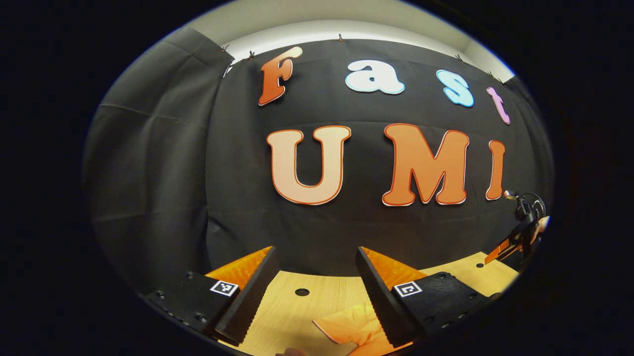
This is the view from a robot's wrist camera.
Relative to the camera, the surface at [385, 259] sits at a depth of 110 mm.
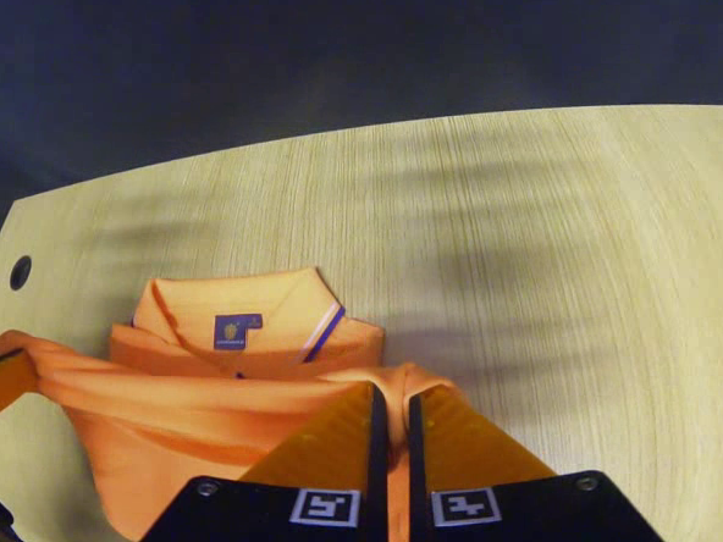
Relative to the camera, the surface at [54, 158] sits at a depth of 355 mm.
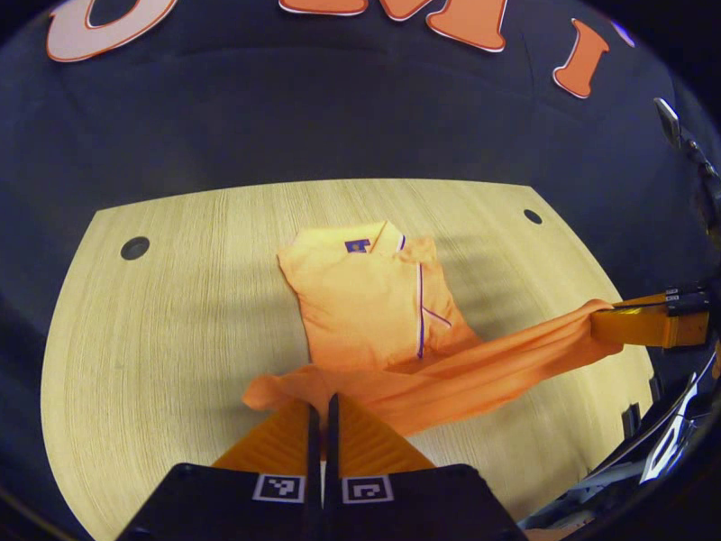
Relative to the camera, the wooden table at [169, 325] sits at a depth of 288 mm.
